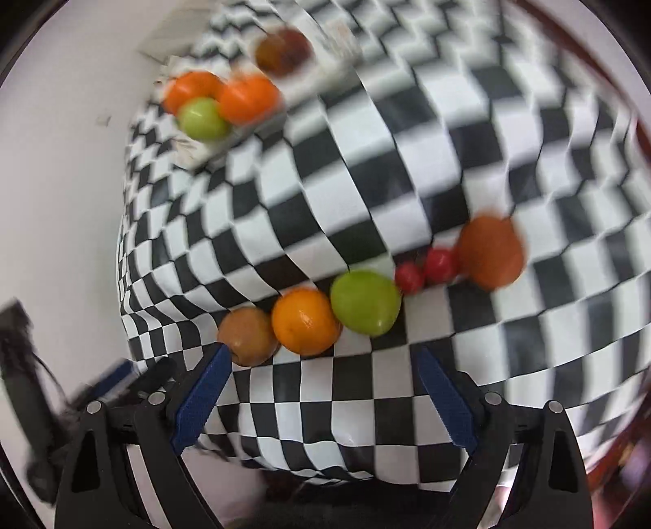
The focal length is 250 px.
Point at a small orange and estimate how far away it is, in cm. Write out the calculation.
Location: (306, 326)
Endpoints: (289, 291), (320, 353)
Span in the image = sqrt((320 - 289)^2 + (353 - 291)^2) = 69 px
Real span ≈ 6.3 cm
Distance = focal length * real span / span in the image = 250 * 6.3 / 69 = 22.8 cm
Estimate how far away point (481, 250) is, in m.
0.147
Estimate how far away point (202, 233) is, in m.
0.231
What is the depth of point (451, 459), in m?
0.143
